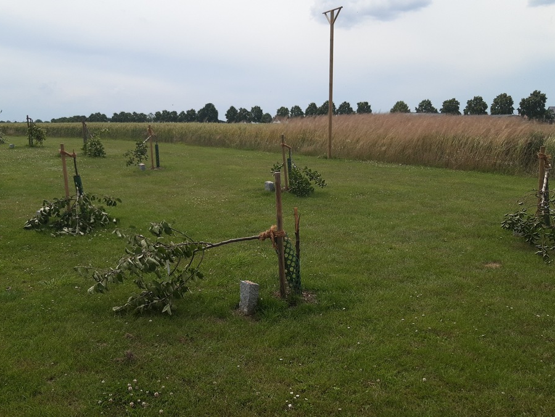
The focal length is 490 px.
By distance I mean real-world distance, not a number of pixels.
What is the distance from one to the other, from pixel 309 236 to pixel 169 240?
89.4 inches

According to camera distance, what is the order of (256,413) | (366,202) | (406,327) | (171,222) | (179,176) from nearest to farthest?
(256,413), (406,327), (171,222), (366,202), (179,176)

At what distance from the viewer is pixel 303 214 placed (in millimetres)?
9911

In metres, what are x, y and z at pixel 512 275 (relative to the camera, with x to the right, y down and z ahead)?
(2.92, 0.84, 6.36)

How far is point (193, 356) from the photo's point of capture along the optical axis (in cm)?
416

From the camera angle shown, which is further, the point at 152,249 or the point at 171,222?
the point at 171,222

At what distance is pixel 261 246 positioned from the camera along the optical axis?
745 centimetres

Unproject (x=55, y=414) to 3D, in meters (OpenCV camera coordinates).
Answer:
(-1.55, 1.43, 3.33)

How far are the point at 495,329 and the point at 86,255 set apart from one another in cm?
521

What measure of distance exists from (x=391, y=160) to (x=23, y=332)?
58.5 feet

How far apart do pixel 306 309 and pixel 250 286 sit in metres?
0.64

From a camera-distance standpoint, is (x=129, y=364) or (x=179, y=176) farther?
(x=179, y=176)

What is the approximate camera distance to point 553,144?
1611 centimetres

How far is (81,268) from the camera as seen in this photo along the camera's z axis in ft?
15.6

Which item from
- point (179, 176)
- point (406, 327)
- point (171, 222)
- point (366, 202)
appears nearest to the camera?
point (406, 327)

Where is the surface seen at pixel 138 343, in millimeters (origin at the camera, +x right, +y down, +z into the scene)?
(-1256, 1214, 4369)

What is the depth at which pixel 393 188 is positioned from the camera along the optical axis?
13314 millimetres

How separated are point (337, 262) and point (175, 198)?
599cm

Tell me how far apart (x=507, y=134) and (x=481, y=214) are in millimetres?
8979

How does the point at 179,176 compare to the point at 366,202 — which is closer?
the point at 366,202

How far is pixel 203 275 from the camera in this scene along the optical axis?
211 inches

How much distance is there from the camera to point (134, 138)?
40027 millimetres

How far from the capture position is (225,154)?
24394mm
